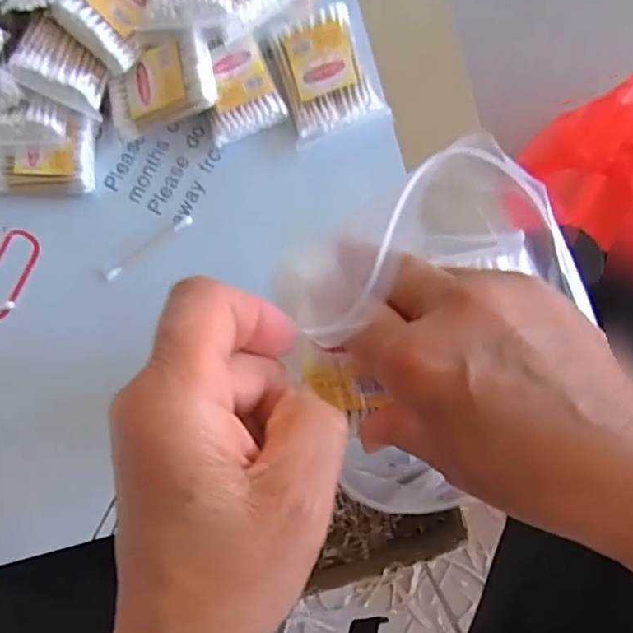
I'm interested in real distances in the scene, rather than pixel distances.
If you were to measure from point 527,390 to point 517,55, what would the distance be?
0.89 meters

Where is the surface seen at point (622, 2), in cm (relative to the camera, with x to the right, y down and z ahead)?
(39.2, -39.2, 92.4)

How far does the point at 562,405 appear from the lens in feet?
0.62

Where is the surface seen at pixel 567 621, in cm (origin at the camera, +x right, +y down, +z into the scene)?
(15.3, 18.5, 36.6)

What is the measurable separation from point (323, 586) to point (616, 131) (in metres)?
0.62

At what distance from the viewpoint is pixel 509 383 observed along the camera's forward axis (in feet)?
0.63

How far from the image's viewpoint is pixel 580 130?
0.64 m

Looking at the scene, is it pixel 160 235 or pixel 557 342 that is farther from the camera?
pixel 160 235

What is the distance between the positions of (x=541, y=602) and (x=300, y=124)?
0.35m

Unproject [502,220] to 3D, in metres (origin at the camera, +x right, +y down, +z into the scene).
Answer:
(0.072, -0.035, 0.261)

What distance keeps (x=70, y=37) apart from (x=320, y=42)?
0.542 feet

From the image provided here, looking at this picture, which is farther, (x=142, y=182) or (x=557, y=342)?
(x=142, y=182)

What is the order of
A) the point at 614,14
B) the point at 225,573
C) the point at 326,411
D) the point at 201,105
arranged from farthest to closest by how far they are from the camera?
the point at 614,14 > the point at 201,105 > the point at 326,411 > the point at 225,573

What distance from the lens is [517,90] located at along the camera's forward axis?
965 mm

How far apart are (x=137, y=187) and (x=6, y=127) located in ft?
0.30

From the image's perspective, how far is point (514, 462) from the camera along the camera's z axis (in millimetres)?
191

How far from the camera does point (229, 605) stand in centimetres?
15.6

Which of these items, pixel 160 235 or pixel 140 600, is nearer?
pixel 140 600

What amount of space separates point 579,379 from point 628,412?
0.02 meters

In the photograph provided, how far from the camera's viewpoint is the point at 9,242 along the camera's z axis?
0.47m

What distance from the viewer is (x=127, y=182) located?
1.556 feet

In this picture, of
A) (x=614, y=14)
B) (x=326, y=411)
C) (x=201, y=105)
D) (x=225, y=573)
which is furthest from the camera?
(x=614, y=14)

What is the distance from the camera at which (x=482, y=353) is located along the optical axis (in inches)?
7.66
